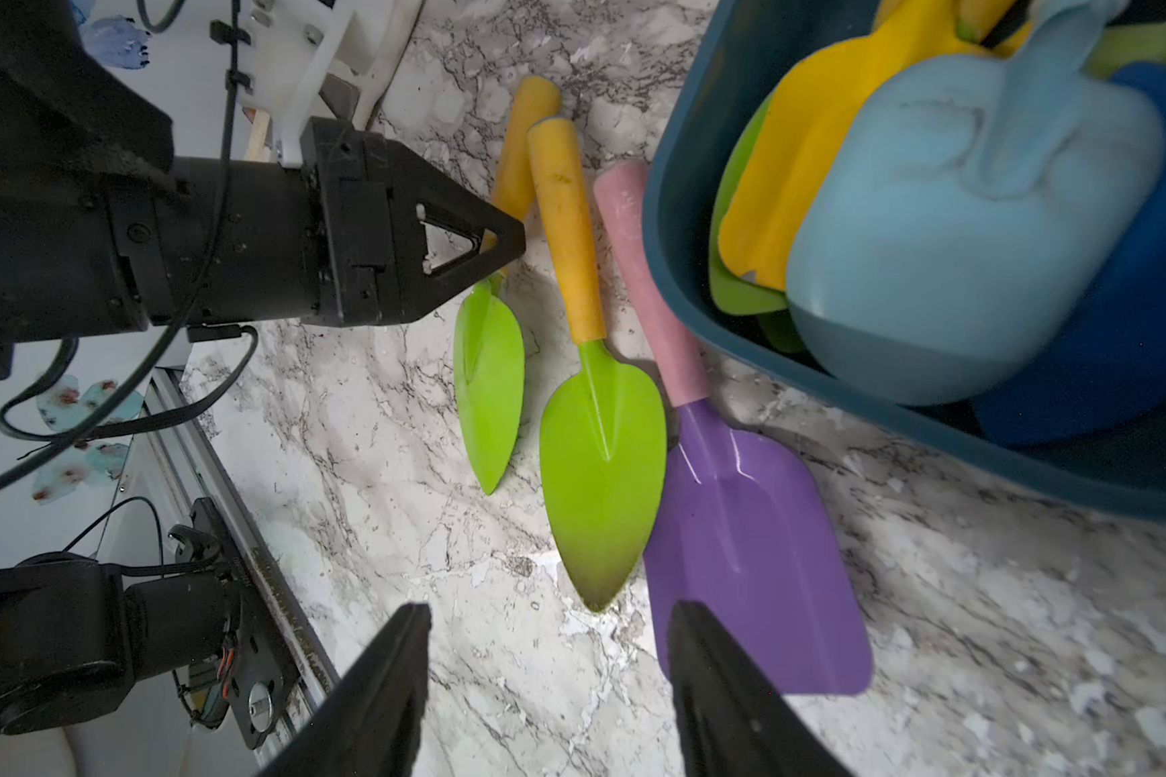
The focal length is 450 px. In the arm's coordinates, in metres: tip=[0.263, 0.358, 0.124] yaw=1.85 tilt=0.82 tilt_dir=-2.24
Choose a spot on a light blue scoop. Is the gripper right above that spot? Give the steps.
Light blue scoop: pixel (979, 206)
Going straight down, the gripper lands at: (679, 552)
Gap right in the picture ≈ 0.094 m
Gap up in the picture ≈ 0.097 m
Picture right, in the arm's axes = (cos(yaw), sin(yaw)) = (cos(1.85), sin(1.85)) = (-0.276, 0.961)
Picture up, in the arm's axes = (-sin(yaw), cos(yaw)) = (-0.961, -0.276)
Move = gap right * picture right + gap up * picture up = 0.094 * (-0.276, 0.961) + 0.097 * (-0.961, -0.276) = (-0.119, 0.064) m
New position = tip + move = (0.263, 0.358) + (-0.119, 0.064) = (0.144, 0.422) m
Distance to move = sqrt((-0.119)^2 + 0.064^2) = 0.135 m
Lined up (within 0.02 m)? 0.135 >= 0.02, so no
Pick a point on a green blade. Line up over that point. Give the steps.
Green blade: pixel (737, 283)
Going straight down, the gripper lands at: (679, 552)
Gap right in the picture ≈ 0.033 m
Gap up in the picture ≈ 0.091 m
Picture right, in the arm's axes = (cos(yaw), sin(yaw)) = (cos(1.85), sin(1.85)) = (-0.276, 0.961)
Picture up, in the arm's axes = (-sin(yaw), cos(yaw)) = (-0.961, -0.276)
Move = gap right * picture right + gap up * picture up = 0.033 * (-0.276, 0.961) + 0.091 * (-0.961, -0.276) = (-0.097, 0.007) m
New position = tip + move = (0.263, 0.358) + (-0.097, 0.007) = (0.166, 0.365) m
Distance to move = sqrt((-0.097)^2 + 0.007^2) = 0.097 m
Already lined up (within 0.02 m)? 0.097 >= 0.02, so no
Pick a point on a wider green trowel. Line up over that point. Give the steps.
Wider green trowel: pixel (600, 465)
Going straight down, the gripper lands at: (679, 552)
Gap right in the picture ≈ -0.037 m
Gap up in the picture ≈ 0.034 m
Picture right, in the arm's axes = (cos(yaw), sin(yaw)) = (cos(1.85), sin(1.85)) = (-0.276, 0.961)
Picture up, in the arm's axes = (-sin(yaw), cos(yaw)) = (-0.961, -0.276)
Move = gap right * picture right + gap up * picture up = -0.037 * (-0.276, 0.961) + 0.034 * (-0.961, -0.276) = (-0.022, -0.045) m
New position = tip + move = (0.263, 0.358) + (-0.022, -0.045) = (0.241, 0.313) m
Distance to move = sqrt((-0.022)^2 + (-0.045)^2) = 0.050 m
Already lined up (within 0.02 m)? 0.050 >= 0.02, so no
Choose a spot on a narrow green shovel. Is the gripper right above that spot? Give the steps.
Narrow green shovel: pixel (489, 375)
Going straight down, the gripper lands at: (679, 552)
Gap right in the picture ≈ -0.092 m
Gap up in the picture ≈ 0.076 m
Picture right, in the arm's axes = (cos(yaw), sin(yaw)) = (cos(1.85), sin(1.85)) = (-0.276, 0.961)
Picture up, in the arm's axes = (-sin(yaw), cos(yaw)) = (-0.961, -0.276)
Move = gap right * picture right + gap up * picture up = -0.092 * (-0.276, 0.961) + 0.076 * (-0.961, -0.276) = (-0.048, -0.109) m
New position = tip + move = (0.263, 0.358) + (-0.048, -0.109) = (0.215, 0.249) m
Distance to move = sqrt((-0.048)^2 + (-0.109)^2) = 0.119 m
Lined up (within 0.02 m)? 0.119 >= 0.02, so no
